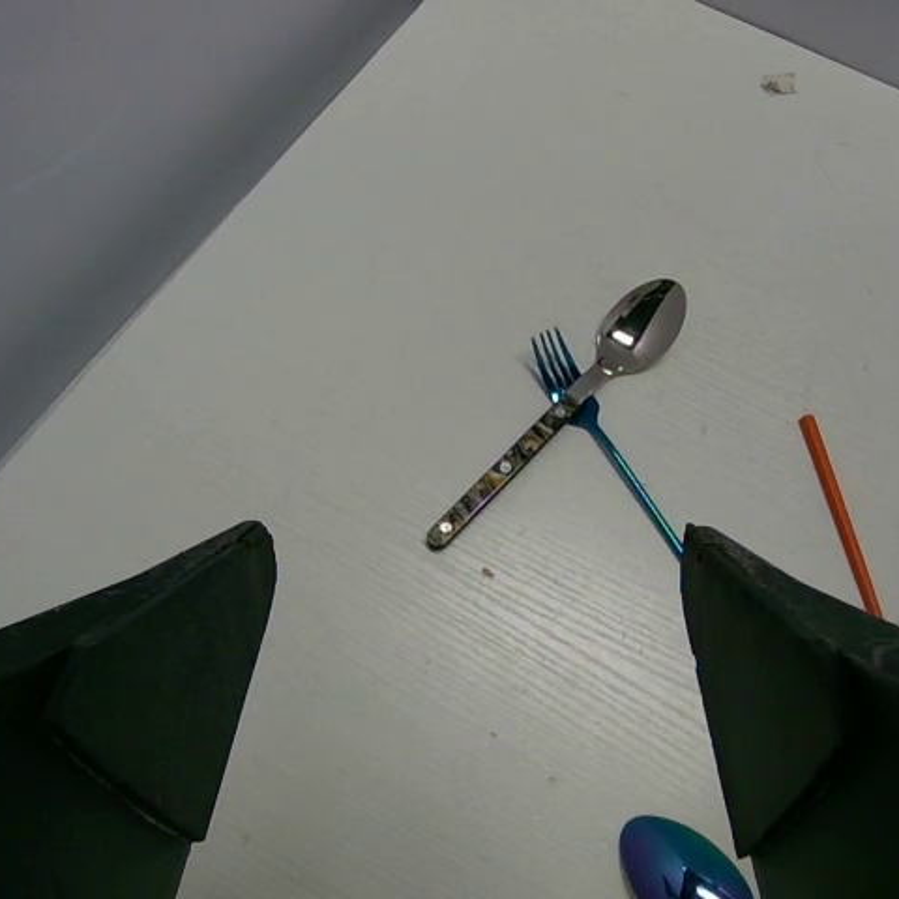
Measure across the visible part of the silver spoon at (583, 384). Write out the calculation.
Physical span ≈ 20.9 cm
Edge pixels: (427, 541), (680, 288)
Span in pixels = √((680 − 427)² + (541 − 288)²) = 358 px
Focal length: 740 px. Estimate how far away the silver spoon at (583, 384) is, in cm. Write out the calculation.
Distance = focal length × physical span / span in pixels = 740 × 20.9 / 358 = 43.2 cm
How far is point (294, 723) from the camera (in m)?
0.350
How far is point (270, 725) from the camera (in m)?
0.349
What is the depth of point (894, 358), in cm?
46.3
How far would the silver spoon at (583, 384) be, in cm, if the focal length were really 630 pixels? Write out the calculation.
Distance = focal length × physical span / span in pixels = 630 × 20.9 / 358 = 36.8 cm
